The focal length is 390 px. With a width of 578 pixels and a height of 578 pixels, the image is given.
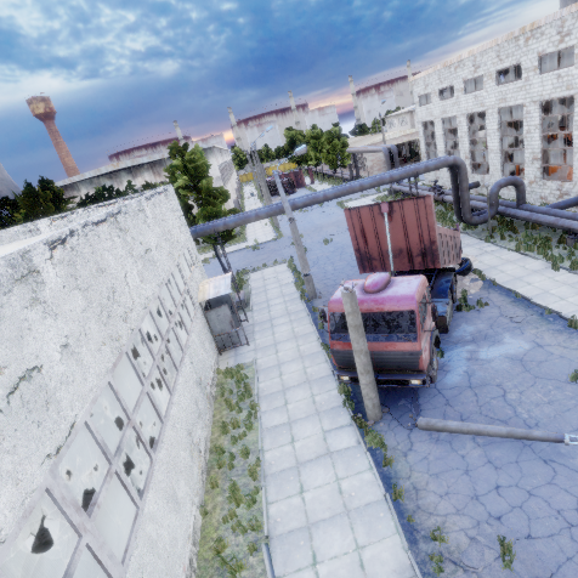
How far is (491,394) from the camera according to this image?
37.8 ft

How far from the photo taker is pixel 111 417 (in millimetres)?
16556

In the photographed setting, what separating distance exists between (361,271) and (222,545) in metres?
9.96

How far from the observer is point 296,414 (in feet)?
43.8

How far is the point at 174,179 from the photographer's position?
2583 centimetres

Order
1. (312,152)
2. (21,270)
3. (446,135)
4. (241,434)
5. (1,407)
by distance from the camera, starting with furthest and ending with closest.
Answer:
(312,152) → (446,135) → (241,434) → (21,270) → (1,407)

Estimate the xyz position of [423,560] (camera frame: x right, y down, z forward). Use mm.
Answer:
(2835, 5709, 7758)

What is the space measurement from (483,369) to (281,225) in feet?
116

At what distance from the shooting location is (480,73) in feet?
97.7

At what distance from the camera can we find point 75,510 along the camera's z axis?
5975 millimetres

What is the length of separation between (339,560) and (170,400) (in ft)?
19.7

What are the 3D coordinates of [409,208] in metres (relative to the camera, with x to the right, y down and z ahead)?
(4.12, -2.71, 12.94)

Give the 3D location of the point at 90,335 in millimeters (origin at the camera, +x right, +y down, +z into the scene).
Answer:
(-3886, 940, 7983)

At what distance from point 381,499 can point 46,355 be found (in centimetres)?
800

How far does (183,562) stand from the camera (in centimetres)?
867

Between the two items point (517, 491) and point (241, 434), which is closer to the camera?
point (517, 491)

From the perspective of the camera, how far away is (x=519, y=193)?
78.5 ft

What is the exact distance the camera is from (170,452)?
390 inches

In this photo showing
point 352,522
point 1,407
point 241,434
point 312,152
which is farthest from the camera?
point 312,152

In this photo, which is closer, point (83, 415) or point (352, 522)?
point (83, 415)

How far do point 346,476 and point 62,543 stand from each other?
25.7ft

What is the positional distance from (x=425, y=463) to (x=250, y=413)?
6402 mm

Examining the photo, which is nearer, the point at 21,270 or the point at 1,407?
the point at 1,407
